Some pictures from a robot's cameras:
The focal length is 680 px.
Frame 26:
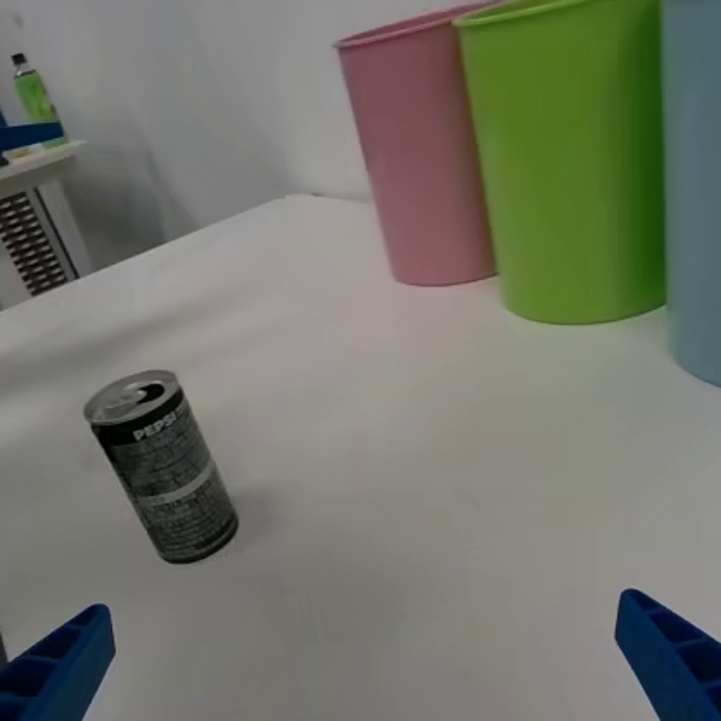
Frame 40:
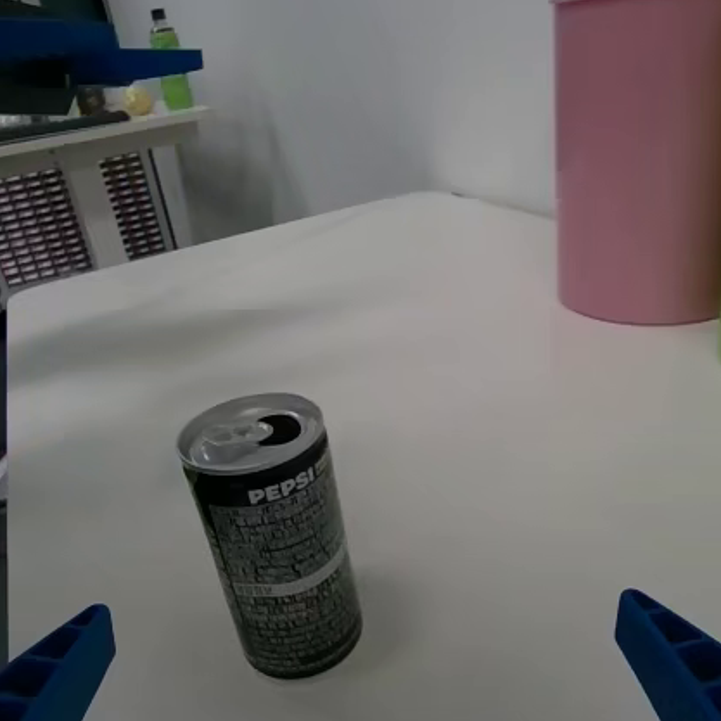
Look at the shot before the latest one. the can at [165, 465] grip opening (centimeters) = 5
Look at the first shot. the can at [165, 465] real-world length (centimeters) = 11
